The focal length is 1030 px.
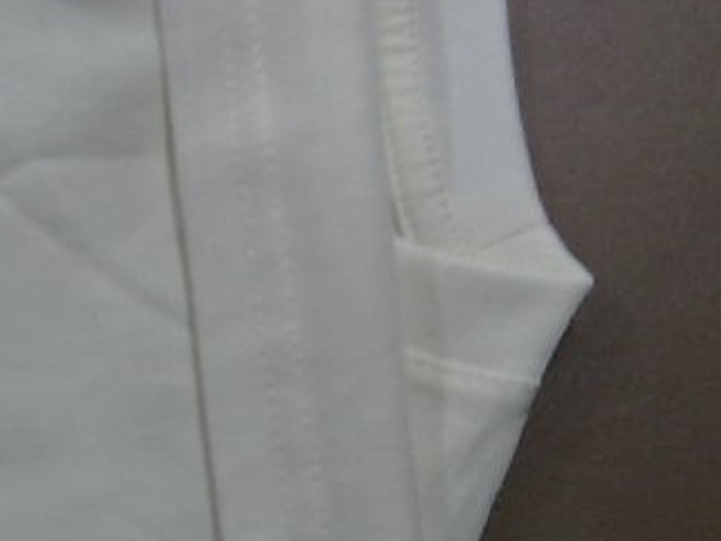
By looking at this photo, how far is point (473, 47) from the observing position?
21.0 centimetres

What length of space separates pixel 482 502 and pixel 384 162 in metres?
0.07

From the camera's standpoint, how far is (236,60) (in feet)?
0.68

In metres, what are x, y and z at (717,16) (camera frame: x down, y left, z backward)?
(-0.050, -0.071, -0.213)

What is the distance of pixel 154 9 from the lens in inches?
8.16

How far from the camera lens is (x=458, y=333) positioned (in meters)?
0.20

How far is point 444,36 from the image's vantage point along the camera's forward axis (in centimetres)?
21.0

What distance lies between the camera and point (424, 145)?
20.6 centimetres

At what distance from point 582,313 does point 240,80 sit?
82 millimetres

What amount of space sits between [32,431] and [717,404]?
13.3 centimetres

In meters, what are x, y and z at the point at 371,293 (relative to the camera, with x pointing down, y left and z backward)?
(0.005, -0.002, -0.201)

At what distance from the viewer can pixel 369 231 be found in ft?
0.67

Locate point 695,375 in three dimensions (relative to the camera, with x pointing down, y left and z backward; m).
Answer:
(0.021, -0.065, -0.203)

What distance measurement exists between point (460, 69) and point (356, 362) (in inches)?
2.44

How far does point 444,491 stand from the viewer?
0.20m

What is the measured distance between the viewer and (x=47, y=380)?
195 mm

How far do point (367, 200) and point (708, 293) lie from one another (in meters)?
0.07

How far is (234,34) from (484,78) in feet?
0.17
